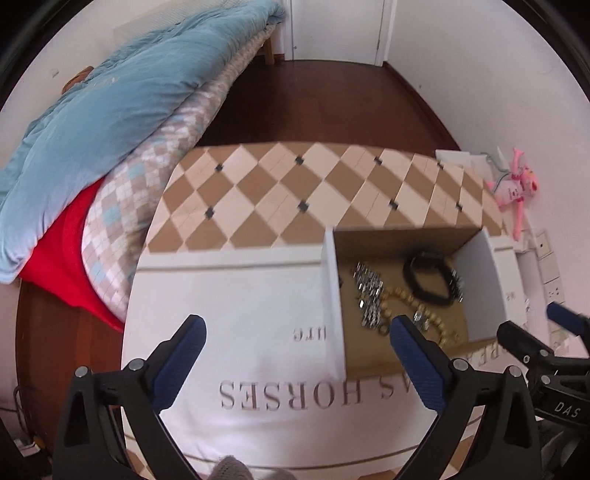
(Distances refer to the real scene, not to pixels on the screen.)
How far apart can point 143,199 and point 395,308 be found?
39.4 centimetres

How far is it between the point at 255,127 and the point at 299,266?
3.515ft

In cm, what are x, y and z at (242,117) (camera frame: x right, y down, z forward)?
(-30.5, -75.8, 110.1)

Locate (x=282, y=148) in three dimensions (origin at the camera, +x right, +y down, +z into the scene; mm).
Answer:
(-22, -156, 323)

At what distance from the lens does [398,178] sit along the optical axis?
0.976 feet

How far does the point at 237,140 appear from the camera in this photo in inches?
39.62

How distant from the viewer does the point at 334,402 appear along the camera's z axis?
0.601ft

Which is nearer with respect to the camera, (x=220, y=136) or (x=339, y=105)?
(x=220, y=136)

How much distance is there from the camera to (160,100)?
0.298 meters

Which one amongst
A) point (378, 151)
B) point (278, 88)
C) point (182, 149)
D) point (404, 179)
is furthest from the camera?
point (278, 88)

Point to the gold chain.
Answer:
[401, 295]

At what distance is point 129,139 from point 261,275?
33.8 cm

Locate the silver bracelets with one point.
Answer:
(368,291)

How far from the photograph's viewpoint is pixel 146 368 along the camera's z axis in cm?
6.2

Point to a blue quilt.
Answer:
[110,107]

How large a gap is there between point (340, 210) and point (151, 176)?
1.040 ft

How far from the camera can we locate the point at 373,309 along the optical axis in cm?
21.9

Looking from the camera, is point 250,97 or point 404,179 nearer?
point 404,179

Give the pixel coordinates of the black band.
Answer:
(427,277)

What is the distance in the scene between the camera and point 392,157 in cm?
31.7

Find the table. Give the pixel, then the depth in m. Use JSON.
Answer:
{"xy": [280, 184], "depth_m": 0.293}

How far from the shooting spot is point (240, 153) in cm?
32.1
